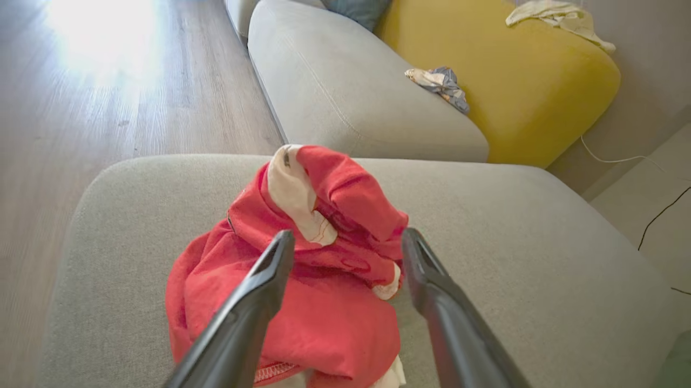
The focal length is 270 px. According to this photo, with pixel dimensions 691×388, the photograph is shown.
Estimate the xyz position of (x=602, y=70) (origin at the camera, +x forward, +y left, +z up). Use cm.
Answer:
(71.1, -71.1, 34.5)

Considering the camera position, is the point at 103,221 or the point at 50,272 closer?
the point at 103,221

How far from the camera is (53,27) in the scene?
3.705 ft

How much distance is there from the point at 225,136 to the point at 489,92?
0.928 m

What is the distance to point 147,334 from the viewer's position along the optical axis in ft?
0.690

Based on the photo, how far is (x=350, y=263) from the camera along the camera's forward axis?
0.209m

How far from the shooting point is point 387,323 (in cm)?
20.7

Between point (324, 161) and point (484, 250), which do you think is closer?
point (324, 161)

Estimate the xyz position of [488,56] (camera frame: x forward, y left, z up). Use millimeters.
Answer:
(886, -481, 463)

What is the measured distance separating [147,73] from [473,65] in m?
1.284

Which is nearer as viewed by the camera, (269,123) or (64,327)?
(64,327)

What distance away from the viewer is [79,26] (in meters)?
1.202

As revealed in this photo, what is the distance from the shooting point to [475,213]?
1.521 feet

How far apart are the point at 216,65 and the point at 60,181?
912 mm

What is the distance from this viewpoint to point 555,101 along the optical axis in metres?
0.755

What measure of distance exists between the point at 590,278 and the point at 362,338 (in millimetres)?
475

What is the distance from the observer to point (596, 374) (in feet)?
1.015
